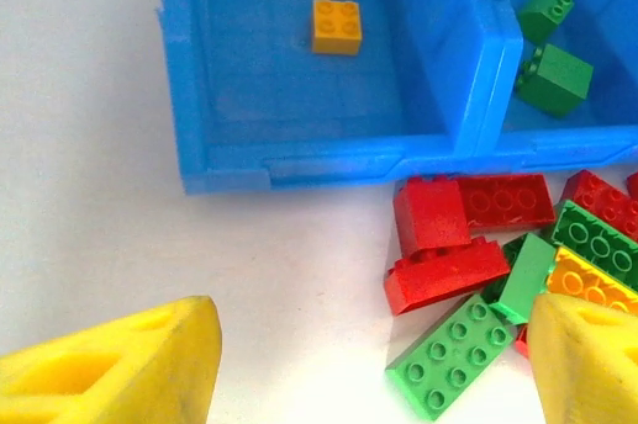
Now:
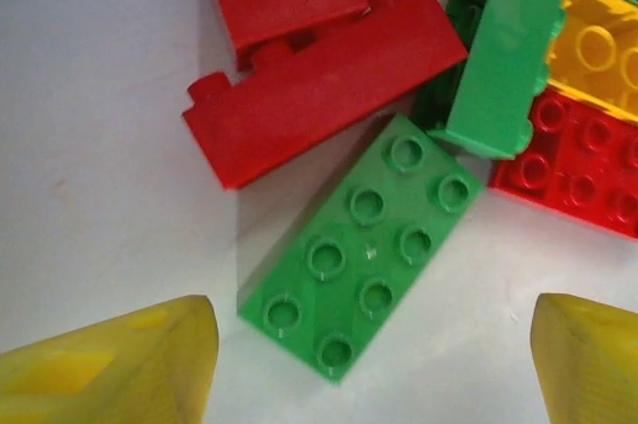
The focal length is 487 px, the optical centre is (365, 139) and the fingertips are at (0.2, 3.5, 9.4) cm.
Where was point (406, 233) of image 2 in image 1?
[475, 349]
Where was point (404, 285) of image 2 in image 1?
[472, 375]
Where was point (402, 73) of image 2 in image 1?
[482, 273]
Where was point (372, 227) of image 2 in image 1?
[460, 341]
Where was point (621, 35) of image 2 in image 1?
[587, 280]
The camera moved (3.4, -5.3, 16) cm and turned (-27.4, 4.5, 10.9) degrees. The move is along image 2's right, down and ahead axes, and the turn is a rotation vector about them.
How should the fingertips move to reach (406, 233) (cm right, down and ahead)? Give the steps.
In image 1: (475, 349)
Lens distortion: small
Corrected for the turn = (475, 349) rotated by (27.4, -4.5, -10.9) degrees = (442, 86)
Parallax in y = 86 − 233 = -147 px
Pixels from centre = 86 − 139 = -53 px
Depth = (focal length × move down − pixels from centre × move ahead) ÷ parallax = (487 × (-5.3) − (-53) × 16) ÷ (-147) = (-2581.1 − (-848)) ÷ (-147) = -1733.1 ÷ (-147) = 11.8 cm
Right of the camera = (x − centre x) × depth ÷ focal length = (406 − 365) × 11.8 ÷ 487 = 1.0 cm
Down from the camera = (y − centre y) × depth ÷ focal length = (233 − 139) × 11.8 ÷ 487 = 2.3 cm
From the fingertips = (right, down, depth) − fingertips = (1.0, 2.3, 11.8) − (0.2, 3.5, 9.4) = (0.8, -1.2, 2.4) cm
Is that point where the fingertips would close? no
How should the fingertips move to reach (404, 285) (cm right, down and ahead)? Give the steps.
In image 1: (472, 375)
Lens distortion: small
Corrected for the turn = (472, 375) rotated by (27.4, -4.5, -10.9) degrees = (441, 108)
Parallax in y = 108 − 285 = -177 px
Pixels from centre = 108 − 139 = -31 px
Depth = (focal length × move down − pixels from centre × move ahead) ÷ parallax = (487 × (-5.3) − (-31) × 16) ÷ (-177) = (-2581.1 − (-496)) ÷ (-177) = -2085.1 ÷ (-177) = 11.8 cm
Right of the camera = (x − centre x) × depth ÷ focal length = (404 − 365) × 11.8 ÷ 487 = 0.9 cm
Down from the camera = (y − centre y) × depth ÷ focal length = (285 − 139) × 11.8 ÷ 487 = 3.5 cm
From the fingertips = (right, down, depth) − fingertips = (0.9, 3.5, 11.8) − (0.2, 3.5, 9.4) = (0.7, 0.0, 2.4) cm
Is that point where the fingertips would close? no
